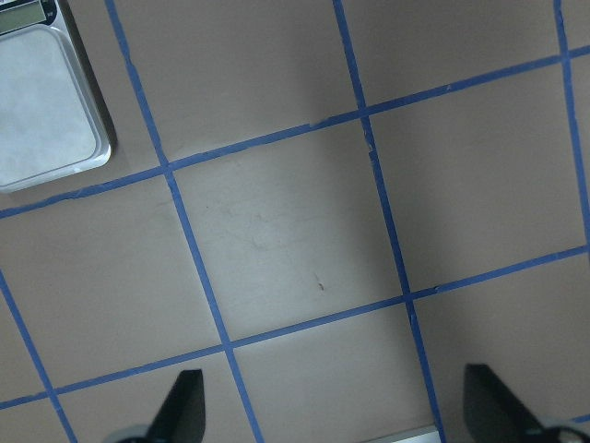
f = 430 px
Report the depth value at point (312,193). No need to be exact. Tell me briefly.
52 centimeters, roughly.
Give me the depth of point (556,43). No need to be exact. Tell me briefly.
49 centimeters, roughly.
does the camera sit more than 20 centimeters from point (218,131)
Yep
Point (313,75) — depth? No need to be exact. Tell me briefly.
Somewhere near 49 centimeters.
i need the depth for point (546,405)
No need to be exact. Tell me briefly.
It's about 59 centimeters away.
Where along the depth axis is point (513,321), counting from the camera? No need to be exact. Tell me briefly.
It's about 56 centimeters away.
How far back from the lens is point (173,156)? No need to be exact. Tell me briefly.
51 centimeters or so.
